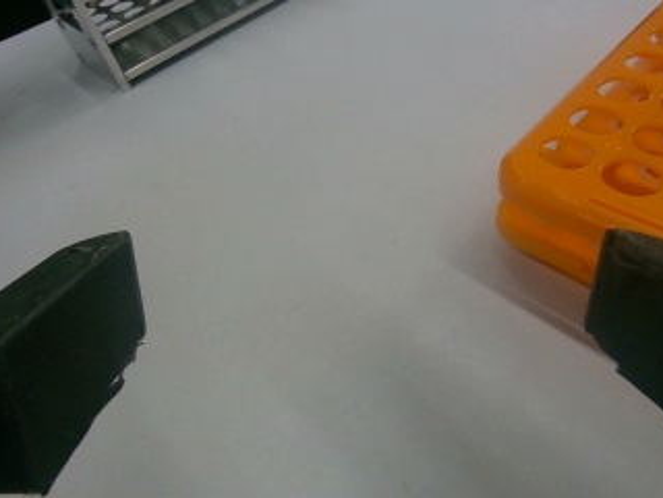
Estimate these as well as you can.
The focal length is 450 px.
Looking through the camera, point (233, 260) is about 22.0 cm away.
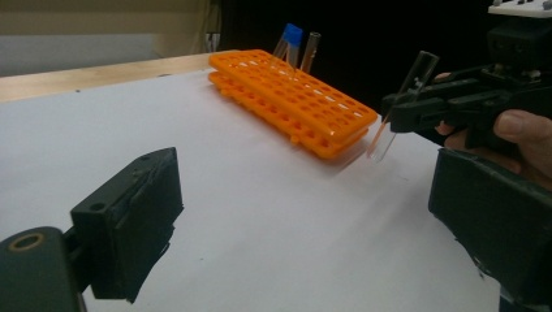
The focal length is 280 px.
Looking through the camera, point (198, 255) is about 22.3 cm away.
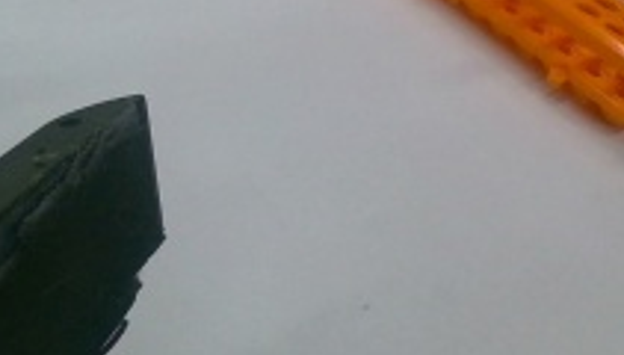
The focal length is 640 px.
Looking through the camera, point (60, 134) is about 8.2 cm away.
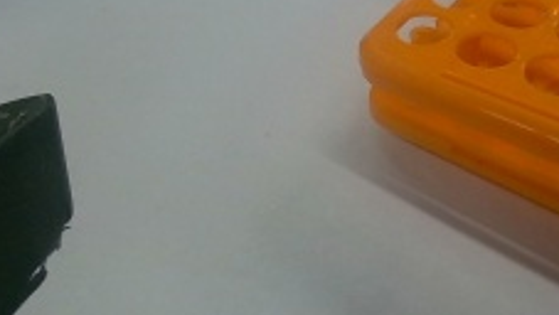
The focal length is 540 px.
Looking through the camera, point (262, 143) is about 22.4 cm away.
